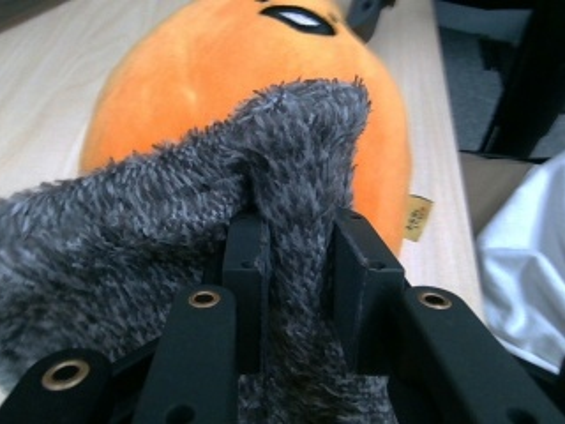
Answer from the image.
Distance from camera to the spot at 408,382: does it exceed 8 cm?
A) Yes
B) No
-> B)
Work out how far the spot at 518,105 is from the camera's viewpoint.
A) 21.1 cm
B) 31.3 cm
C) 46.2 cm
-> C)
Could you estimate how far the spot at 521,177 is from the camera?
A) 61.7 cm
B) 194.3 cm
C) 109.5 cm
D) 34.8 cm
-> D)
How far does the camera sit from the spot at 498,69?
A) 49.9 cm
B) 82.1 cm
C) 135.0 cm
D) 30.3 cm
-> C)
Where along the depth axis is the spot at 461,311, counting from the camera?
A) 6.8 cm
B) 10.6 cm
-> A)
